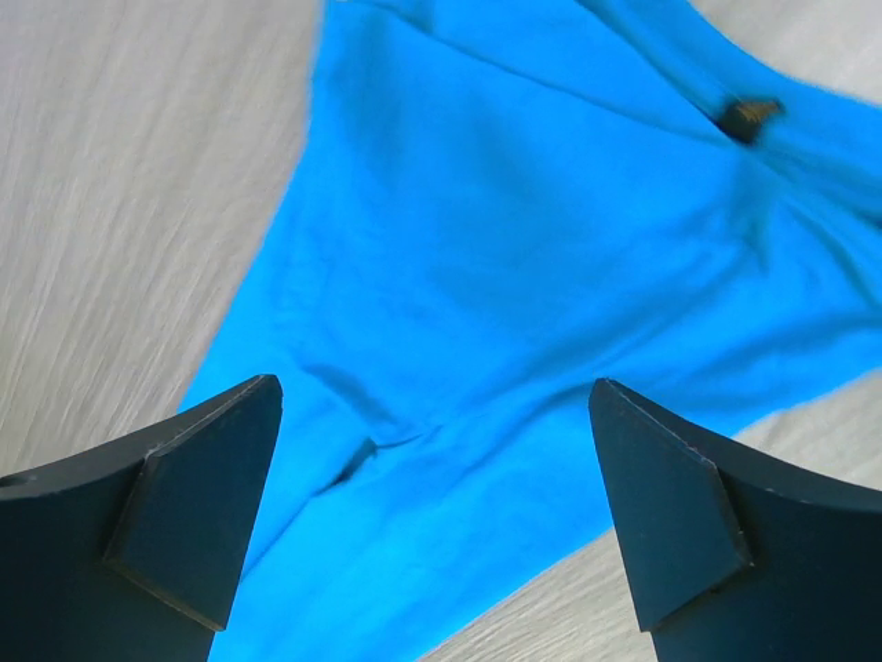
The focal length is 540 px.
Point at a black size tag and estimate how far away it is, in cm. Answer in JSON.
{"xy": [742, 120], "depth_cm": 19.3}
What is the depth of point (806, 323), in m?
0.20
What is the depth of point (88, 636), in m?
0.07
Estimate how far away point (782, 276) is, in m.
0.20
